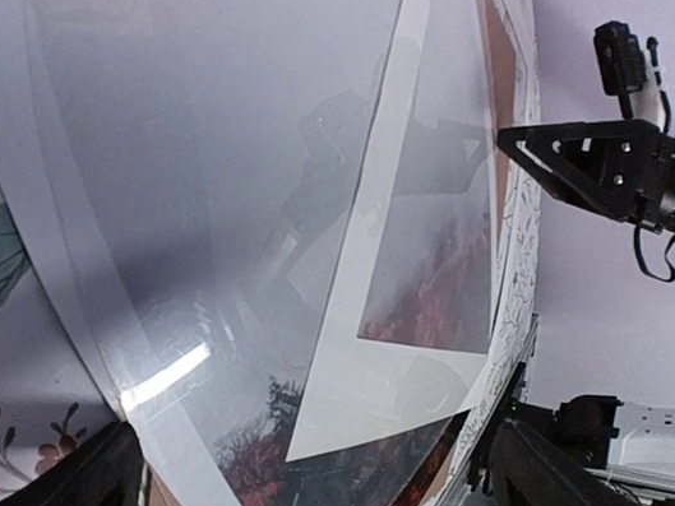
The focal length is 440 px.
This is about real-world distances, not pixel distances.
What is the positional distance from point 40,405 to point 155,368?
31 millimetres

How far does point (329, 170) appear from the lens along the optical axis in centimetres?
14.7

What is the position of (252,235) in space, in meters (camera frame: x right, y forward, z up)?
(-0.024, 0.122, 0.005)

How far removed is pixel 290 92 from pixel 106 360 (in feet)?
0.301

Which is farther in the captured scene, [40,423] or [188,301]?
[188,301]

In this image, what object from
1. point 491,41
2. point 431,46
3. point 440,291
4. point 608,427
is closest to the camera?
point 431,46

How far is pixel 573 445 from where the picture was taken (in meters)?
0.409

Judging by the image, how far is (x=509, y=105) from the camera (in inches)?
13.90

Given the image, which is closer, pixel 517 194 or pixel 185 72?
pixel 185 72

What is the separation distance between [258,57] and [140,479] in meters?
0.121

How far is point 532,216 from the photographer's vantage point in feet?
1.631

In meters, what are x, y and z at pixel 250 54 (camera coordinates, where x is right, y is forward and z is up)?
(-0.024, 0.111, 0.055)

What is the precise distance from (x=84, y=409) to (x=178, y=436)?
0.031 metres

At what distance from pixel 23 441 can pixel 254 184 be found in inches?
3.54

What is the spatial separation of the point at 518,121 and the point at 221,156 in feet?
1.187

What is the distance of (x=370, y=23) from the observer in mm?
157

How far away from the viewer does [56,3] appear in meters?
0.065

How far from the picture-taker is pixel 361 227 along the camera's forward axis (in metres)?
0.168

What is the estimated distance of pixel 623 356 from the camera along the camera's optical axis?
57.6 centimetres

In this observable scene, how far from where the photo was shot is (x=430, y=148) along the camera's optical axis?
0.213 meters

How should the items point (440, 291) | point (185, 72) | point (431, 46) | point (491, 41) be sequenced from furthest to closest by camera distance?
point (491, 41)
point (440, 291)
point (431, 46)
point (185, 72)

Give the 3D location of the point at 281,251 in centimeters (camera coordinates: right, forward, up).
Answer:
(-1.7, 13.3, 0.0)

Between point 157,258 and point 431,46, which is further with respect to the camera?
point 431,46
